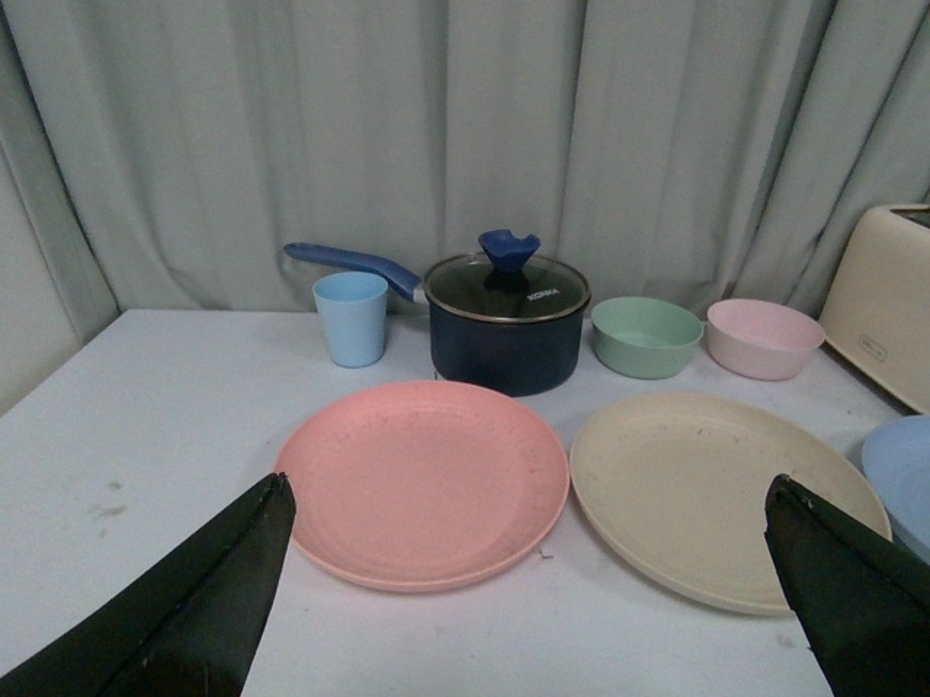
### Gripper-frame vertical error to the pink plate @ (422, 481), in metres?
Down 0.247 metres.

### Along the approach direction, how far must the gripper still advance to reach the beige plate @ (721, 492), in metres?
0.261 metres.

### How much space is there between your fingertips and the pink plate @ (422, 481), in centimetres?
37.1 centimetres.

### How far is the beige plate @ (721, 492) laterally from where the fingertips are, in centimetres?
Right 19.2 centimetres.

